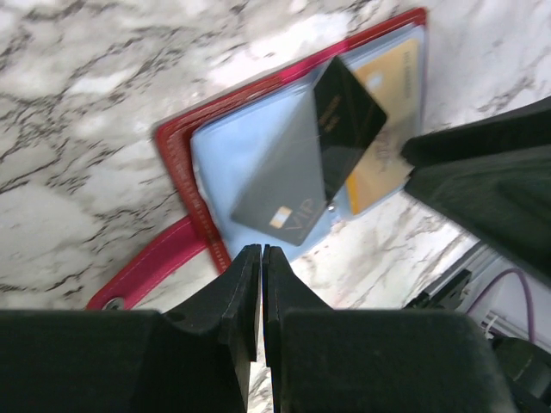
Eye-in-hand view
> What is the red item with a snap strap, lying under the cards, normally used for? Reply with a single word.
Storage
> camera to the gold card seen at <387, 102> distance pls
6.8 inches
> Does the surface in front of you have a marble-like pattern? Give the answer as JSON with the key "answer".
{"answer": "yes"}
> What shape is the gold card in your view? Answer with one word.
Rectangular
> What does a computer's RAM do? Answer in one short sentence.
It temporarily holds the data and programs the computer is currently using.
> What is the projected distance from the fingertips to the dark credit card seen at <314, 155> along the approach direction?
1.7 inches
